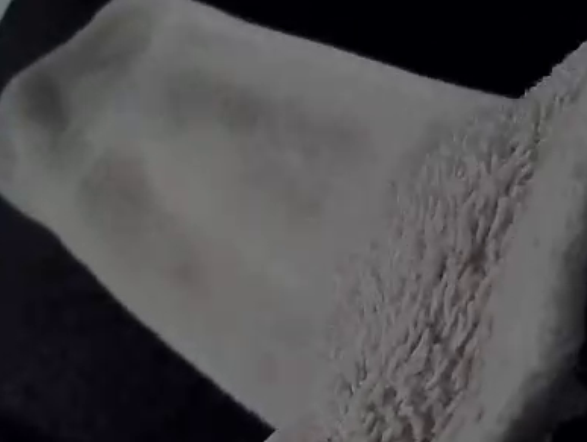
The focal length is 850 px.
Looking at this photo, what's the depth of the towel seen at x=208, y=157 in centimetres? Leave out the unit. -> 30.9
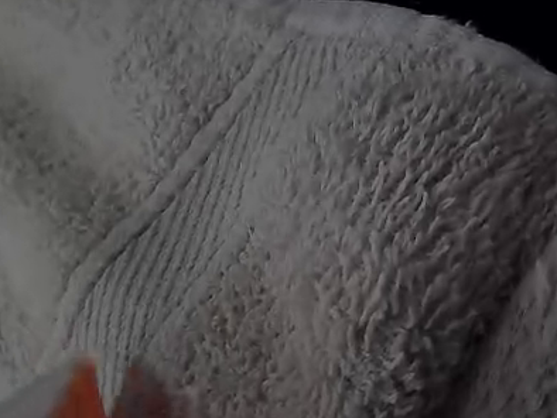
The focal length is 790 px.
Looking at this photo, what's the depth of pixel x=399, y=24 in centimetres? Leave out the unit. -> 12.3
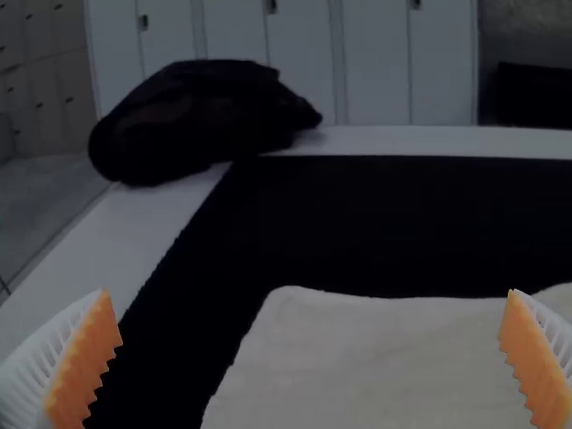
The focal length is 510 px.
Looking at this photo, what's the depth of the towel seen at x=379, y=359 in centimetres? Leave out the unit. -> 39.4
